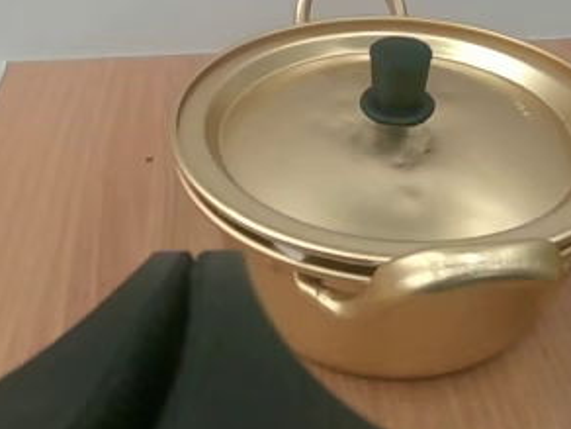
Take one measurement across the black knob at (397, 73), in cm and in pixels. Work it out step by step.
Real span: about 3.2 cm
Edge pixels: (397, 38), (397, 126)
Span in the image = 126 - 38 = 88 px
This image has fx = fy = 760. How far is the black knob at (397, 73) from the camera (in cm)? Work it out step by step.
Depth = focal length * real span / span in the image = 760 * 3.2 / 88 = 27.6 cm
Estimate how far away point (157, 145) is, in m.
0.41
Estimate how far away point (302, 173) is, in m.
0.26
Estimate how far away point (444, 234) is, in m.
0.24
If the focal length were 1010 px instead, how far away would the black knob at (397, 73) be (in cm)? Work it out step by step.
Depth = focal length * real span / span in the image = 1010 * 3.2 / 88 = 36.7 cm
